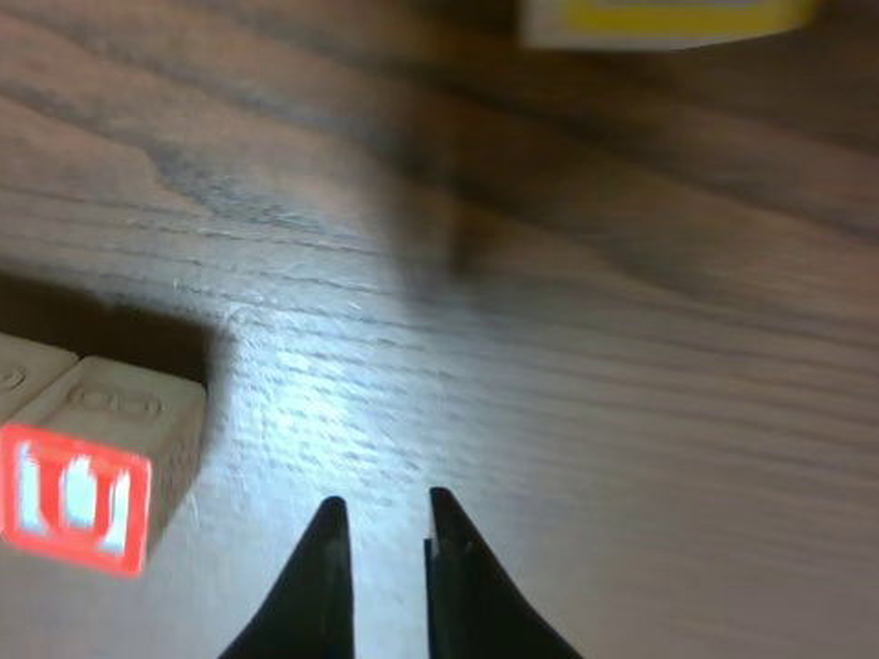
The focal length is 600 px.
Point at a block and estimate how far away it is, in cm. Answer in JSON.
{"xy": [103, 440], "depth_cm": 11.2}
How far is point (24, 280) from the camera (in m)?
0.132
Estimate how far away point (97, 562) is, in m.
0.120
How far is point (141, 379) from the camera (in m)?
0.133
